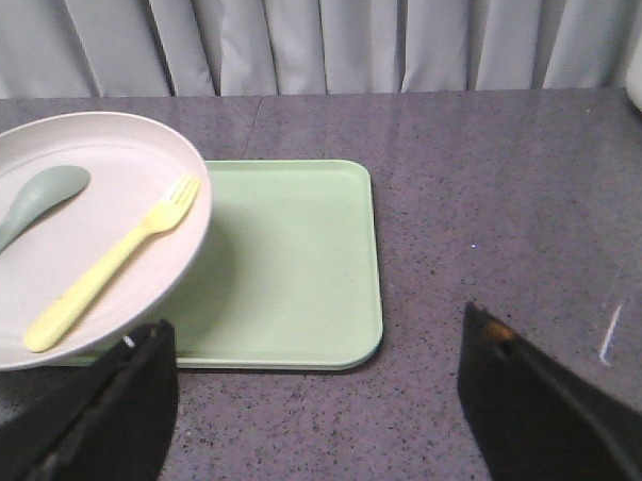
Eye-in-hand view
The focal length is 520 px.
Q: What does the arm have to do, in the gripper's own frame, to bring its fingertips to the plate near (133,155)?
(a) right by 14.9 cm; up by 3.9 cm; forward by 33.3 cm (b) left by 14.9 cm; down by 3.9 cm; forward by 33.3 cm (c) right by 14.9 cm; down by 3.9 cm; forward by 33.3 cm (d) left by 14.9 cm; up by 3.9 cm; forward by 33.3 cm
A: b
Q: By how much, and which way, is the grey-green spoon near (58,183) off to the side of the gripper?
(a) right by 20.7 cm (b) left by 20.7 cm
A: b
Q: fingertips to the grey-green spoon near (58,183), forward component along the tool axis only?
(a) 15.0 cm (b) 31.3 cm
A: b
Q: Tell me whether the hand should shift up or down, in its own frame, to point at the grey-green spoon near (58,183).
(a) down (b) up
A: a
